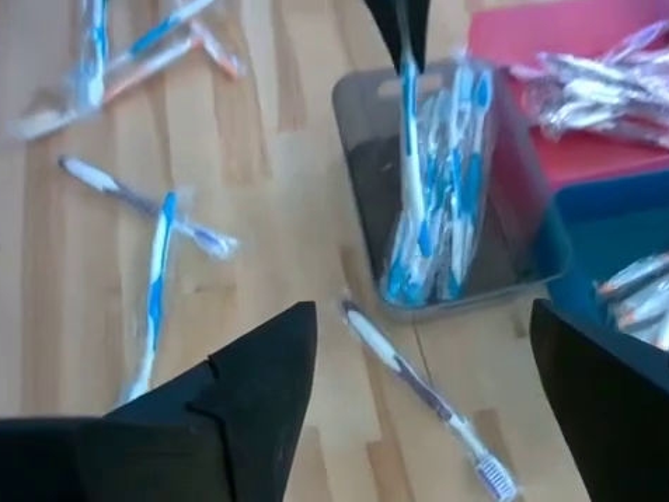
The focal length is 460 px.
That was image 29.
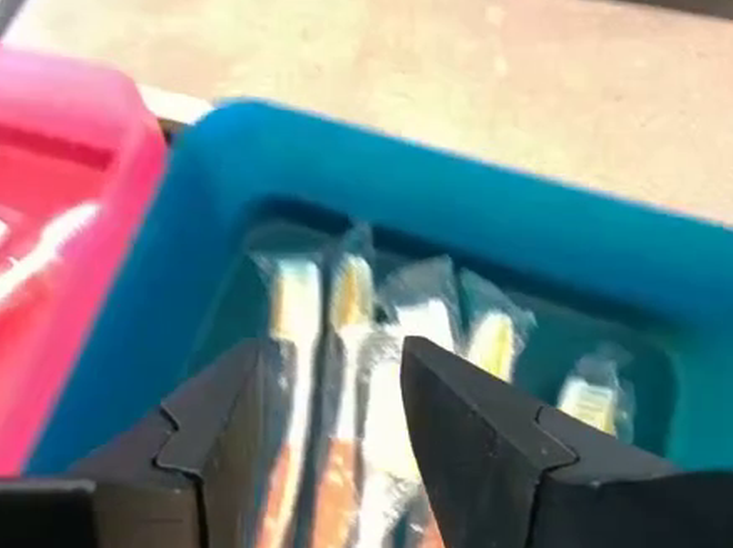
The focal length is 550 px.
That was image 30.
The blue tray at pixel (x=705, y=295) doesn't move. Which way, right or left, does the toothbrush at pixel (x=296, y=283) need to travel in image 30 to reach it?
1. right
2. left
1.
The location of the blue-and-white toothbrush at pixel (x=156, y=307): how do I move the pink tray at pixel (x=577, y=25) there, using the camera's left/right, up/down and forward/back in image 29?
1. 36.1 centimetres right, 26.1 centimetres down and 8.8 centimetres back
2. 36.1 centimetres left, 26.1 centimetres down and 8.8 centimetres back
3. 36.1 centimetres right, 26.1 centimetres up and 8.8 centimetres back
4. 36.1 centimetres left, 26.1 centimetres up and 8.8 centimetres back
2.
